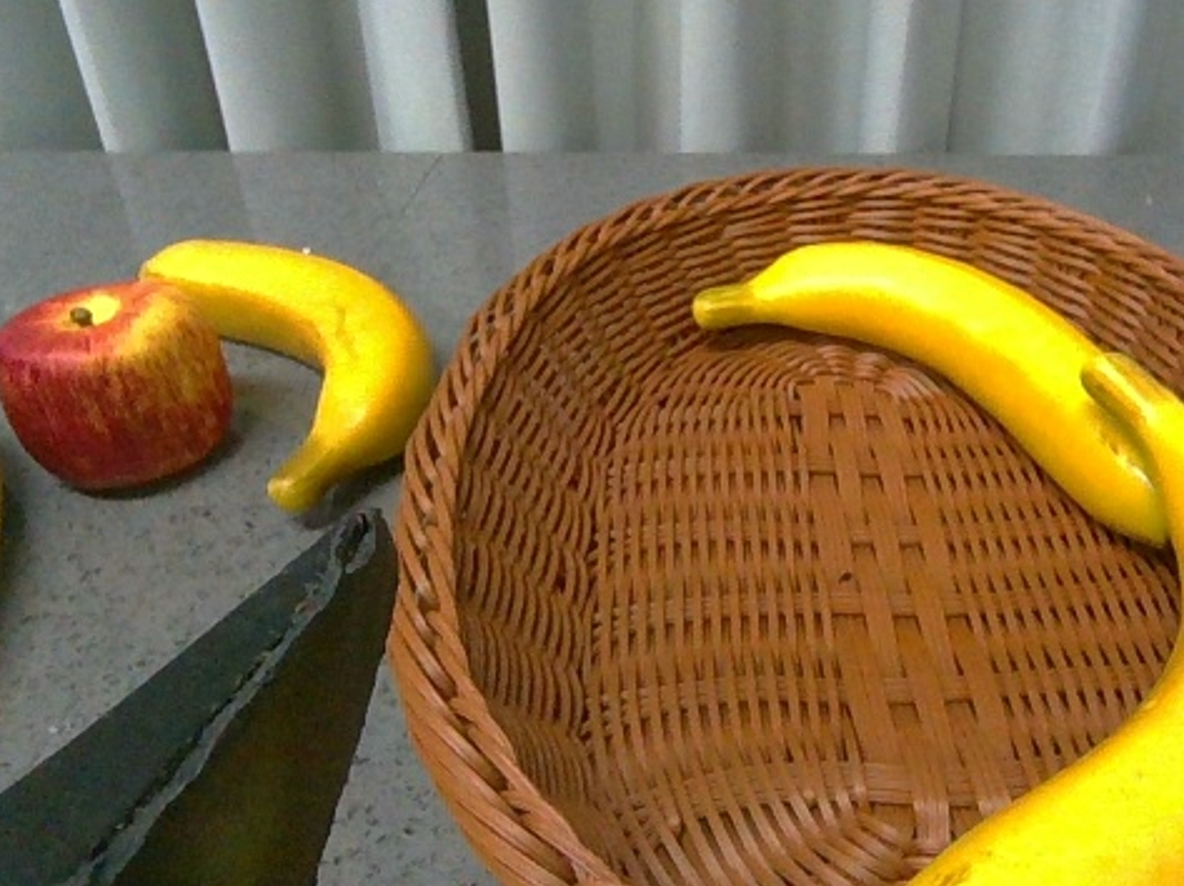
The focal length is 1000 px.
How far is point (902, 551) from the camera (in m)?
0.30
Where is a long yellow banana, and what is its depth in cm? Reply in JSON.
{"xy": [304, 306], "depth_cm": 38.4}
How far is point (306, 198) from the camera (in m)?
0.56
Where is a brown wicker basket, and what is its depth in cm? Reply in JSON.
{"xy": [754, 619], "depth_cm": 28.1}
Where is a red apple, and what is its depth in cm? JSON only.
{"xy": [111, 376], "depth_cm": 32.0}
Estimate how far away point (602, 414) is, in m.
0.35
